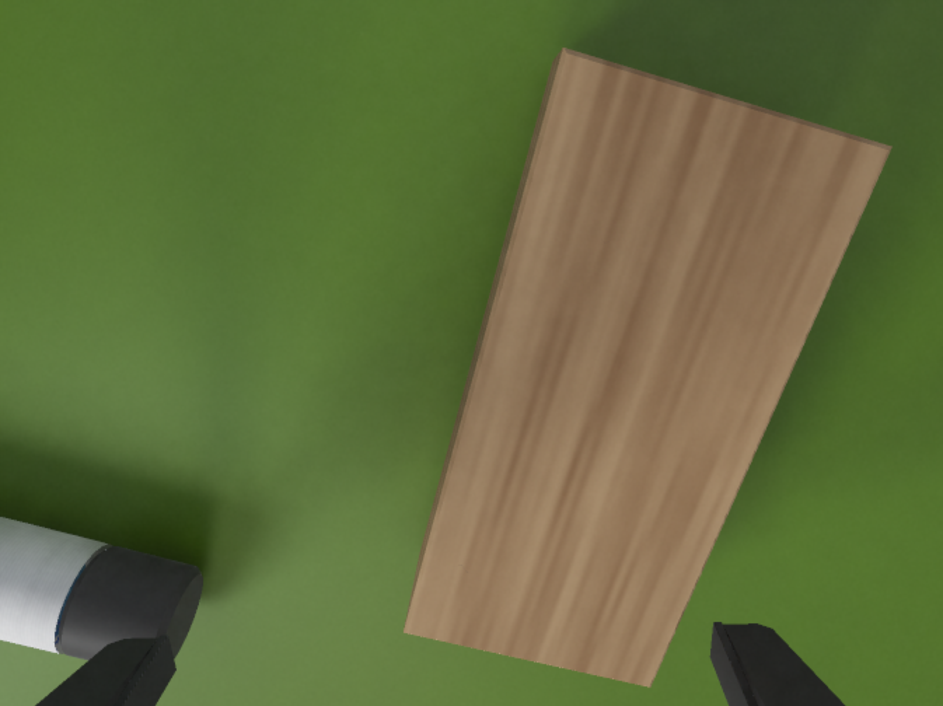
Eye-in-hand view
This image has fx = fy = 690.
(1) Measured only along the gripper's pointing direction, how far away from the fingertips is the spot at pixel column 18, row 425?
Solution: In the gripper's forward direction, the gap from the tips to the spot at pixel column 18, row 425 measures 22mm.
(2) How do I reposition the tool tip sideways and up or down so it's aimed at the block?
Solution: Relative to where the gripper currently aims, the block lies 23mm to the right and 40mm up.
(3) For the spot at pixel column 18, row 425, give the up-or-down offset from the gripper's boresight in the wrist image.
Solution: In the gripper's frame, the spot at pixel column 18, row 425's up/down displacement from the approach line is 23mm up.
(4) How far must the fingertips go to be at the spot at pixel column 757, row 534?
Solution: Right now, the spot at pixel column 757, row 534 is 53mm from the gripper tips.
(5) Figure out whether the spot at pixel column 757, row 569 lies left or right of the hand.
Solution: Relative to the gripper, the spot at pixel column 757, row 569 is on the right.
(6) Distance from the jaw tips to the spot at pixel column 757, row 569 along the approach axis?
Solution: The approach depth from the fingertips to the spot at pixel column 757, row 569 is about 20mm.
(7) How much left-right adjustment before the fingers are lined up with the spot at pixel column 18, row 425?
Solution: The side offset from the fingertips to the spot at pixel column 18, row 425 works out to 66mm to the left.
